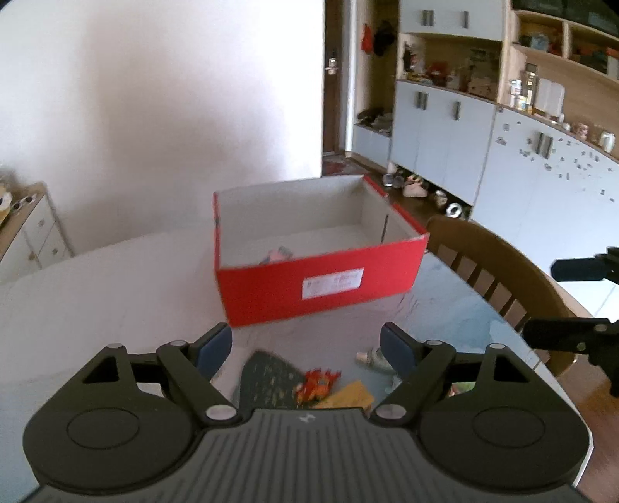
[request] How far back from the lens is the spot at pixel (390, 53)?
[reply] 2.32 m
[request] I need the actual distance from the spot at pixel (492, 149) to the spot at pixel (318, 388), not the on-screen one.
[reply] 1.99 m
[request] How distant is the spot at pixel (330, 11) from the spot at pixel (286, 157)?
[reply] 2.24 m
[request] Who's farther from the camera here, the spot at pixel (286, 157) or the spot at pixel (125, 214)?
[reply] the spot at pixel (286, 157)
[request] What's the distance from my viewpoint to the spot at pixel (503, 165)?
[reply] 1.53 m
